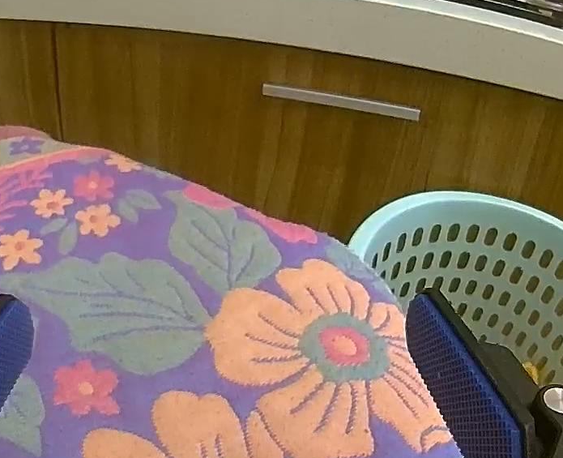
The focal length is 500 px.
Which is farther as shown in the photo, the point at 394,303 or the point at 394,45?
the point at 394,45

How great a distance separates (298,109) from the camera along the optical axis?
17.86 inches

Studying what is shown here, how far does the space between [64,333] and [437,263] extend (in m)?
0.368

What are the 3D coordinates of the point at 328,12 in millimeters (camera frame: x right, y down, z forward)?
(42, -176, 383)

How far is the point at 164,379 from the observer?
0.196 meters

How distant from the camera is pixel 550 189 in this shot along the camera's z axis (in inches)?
17.90

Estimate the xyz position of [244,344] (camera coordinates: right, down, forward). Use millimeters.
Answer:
(-16, 51, 216)

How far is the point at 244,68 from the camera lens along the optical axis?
0.436 meters

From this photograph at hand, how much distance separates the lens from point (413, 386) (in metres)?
0.207

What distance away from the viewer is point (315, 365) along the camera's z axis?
0.211 meters

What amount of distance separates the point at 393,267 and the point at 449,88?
0.169 m

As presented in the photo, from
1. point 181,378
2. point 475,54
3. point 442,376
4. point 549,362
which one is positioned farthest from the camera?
point 549,362

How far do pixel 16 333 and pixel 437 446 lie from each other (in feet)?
0.530

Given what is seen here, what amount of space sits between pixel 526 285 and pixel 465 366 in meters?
0.435

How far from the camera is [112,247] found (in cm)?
25.6

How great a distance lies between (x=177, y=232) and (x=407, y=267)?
0.265 m

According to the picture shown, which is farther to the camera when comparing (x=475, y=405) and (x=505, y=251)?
(x=505, y=251)

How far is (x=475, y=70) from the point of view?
38.8 centimetres

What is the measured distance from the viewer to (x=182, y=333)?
8.56 inches

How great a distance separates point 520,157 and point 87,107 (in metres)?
0.446

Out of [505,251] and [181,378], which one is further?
[505,251]

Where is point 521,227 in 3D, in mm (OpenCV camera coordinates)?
(232, 5, 443)

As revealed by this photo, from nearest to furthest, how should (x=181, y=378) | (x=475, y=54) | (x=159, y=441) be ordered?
(x=159, y=441), (x=181, y=378), (x=475, y=54)
